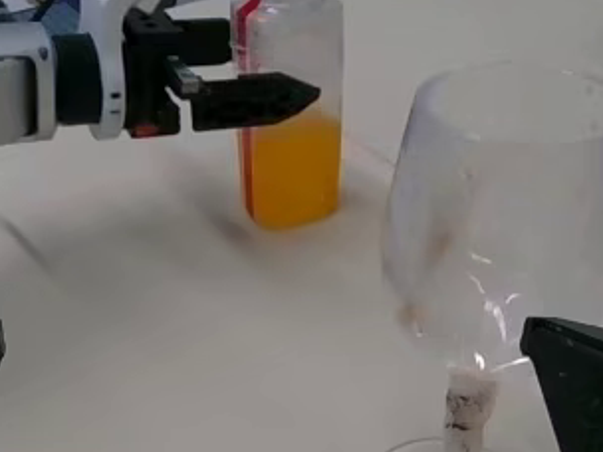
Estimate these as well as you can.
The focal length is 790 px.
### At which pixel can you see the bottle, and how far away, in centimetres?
(298, 167), 45.3 centimeters

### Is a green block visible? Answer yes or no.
No

